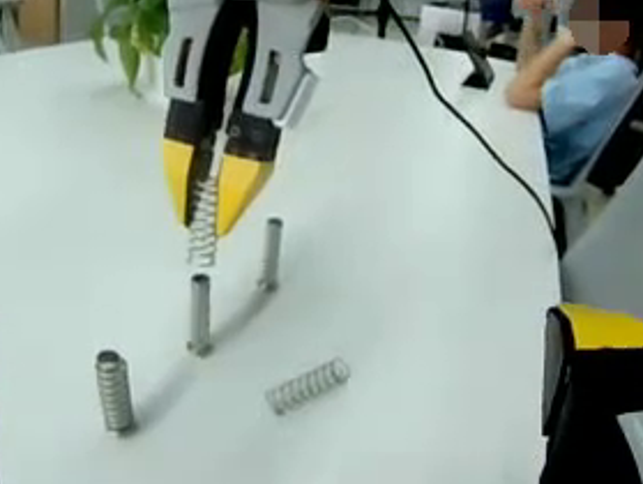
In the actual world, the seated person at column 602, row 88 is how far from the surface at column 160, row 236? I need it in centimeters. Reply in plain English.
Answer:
Just about 99.8 cm.
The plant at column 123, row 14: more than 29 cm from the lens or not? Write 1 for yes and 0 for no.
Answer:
1
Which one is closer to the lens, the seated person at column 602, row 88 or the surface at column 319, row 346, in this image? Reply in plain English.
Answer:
I'd say the surface at column 319, row 346.
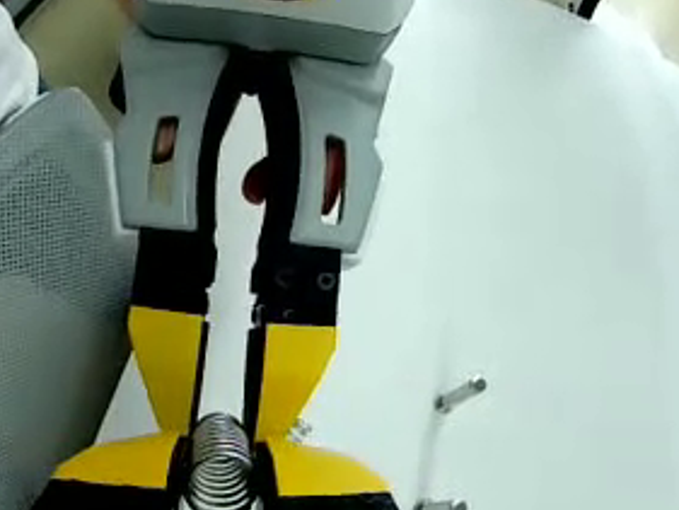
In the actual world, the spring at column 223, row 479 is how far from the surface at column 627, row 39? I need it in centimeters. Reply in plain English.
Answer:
Just about 91.3 cm.
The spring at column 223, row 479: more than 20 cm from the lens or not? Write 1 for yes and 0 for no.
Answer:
0
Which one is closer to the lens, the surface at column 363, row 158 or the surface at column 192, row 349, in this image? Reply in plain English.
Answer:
I'd say the surface at column 192, row 349.
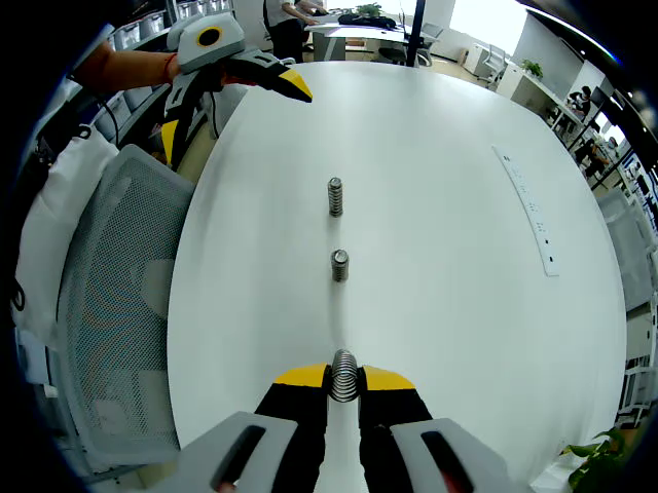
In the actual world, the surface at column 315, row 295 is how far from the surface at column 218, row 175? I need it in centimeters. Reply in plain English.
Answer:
Just about 25.1 cm.
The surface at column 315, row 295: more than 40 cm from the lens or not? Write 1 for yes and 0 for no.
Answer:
0
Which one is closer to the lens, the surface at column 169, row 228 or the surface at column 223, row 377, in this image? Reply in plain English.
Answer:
I'd say the surface at column 223, row 377.
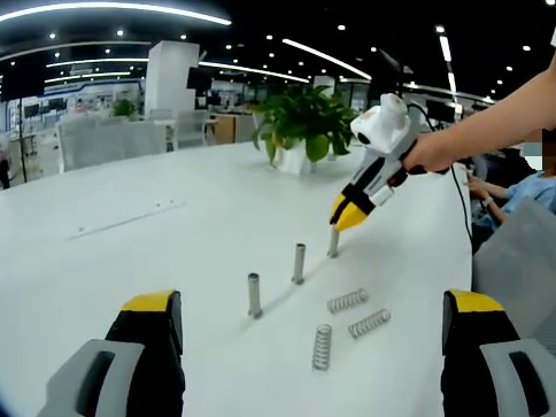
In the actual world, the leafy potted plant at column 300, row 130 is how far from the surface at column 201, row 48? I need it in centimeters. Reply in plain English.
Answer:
Just about 617.0 cm.
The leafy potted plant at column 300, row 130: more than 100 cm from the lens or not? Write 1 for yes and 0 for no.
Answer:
0
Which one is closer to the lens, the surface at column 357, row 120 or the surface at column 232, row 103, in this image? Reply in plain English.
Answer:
I'd say the surface at column 357, row 120.
